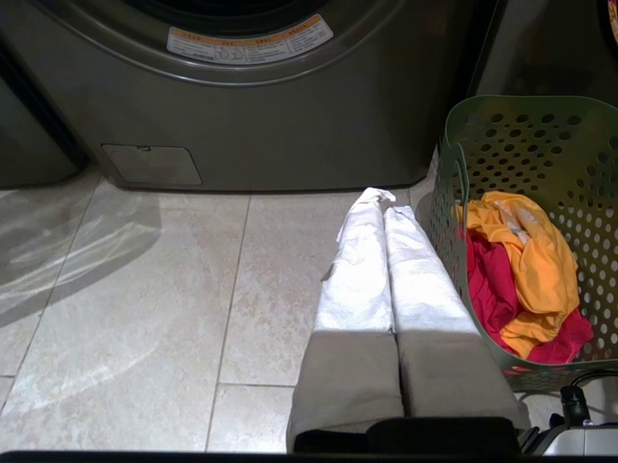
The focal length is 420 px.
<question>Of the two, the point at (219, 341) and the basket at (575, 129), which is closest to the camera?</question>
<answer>the basket at (575, 129)</answer>
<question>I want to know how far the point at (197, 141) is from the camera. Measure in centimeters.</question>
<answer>76.0 cm</answer>
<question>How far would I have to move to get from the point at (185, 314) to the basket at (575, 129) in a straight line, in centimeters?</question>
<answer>71.5 cm</answer>
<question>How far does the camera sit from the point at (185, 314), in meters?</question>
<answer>0.767 m</answer>
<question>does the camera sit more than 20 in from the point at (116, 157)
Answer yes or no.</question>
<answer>yes</answer>
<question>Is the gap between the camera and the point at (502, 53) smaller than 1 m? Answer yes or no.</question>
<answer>yes</answer>
